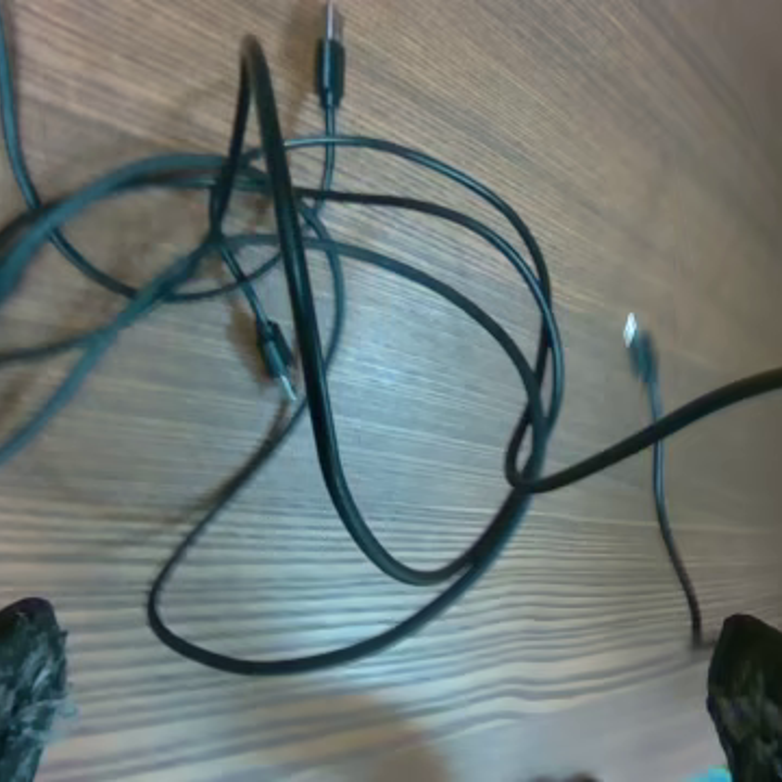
1. What's the approach-axis offset to the plug at x=272, y=344 from the fingertips? No need to be exact.
about 0.18m
2. How far is the plug at x=272, y=344 laterally from where the fingertips are? No need to be exact.
left by 0.05m
